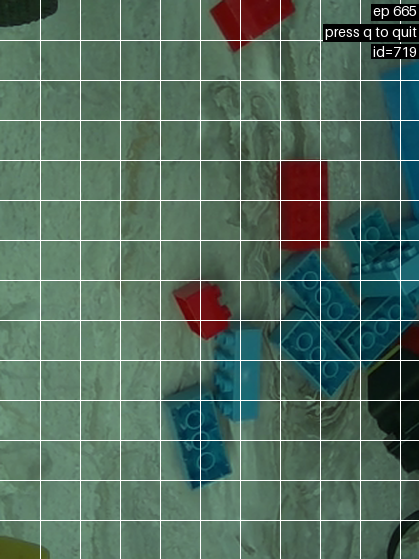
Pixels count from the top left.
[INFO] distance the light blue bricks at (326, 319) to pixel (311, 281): 1.4 inches.
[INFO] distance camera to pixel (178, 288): 14.5 inches.
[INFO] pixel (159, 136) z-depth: 13.8 inches.
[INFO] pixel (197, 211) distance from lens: 14.4 inches.
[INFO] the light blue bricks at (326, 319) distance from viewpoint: 15.6 inches.
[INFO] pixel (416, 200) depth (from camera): 15.6 inches.
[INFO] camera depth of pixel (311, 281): 15.0 inches.
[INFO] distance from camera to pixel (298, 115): 15.1 inches.
